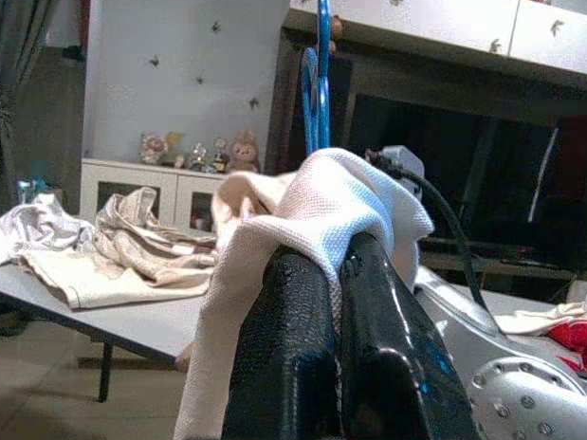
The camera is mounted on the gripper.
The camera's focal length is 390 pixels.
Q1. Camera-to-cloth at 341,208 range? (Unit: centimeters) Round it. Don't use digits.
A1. Eight centimetres.

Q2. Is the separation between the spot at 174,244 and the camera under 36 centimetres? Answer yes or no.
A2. No.

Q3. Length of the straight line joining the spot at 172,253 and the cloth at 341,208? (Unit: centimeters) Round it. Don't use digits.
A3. Seventy-two centimetres.

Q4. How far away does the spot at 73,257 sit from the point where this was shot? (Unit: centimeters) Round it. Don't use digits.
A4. Seventy-one centimetres.

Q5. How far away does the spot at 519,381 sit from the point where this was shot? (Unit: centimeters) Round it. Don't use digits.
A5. Nineteen centimetres.

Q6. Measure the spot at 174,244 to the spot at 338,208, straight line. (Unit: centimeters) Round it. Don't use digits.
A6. Seventy-five centimetres.

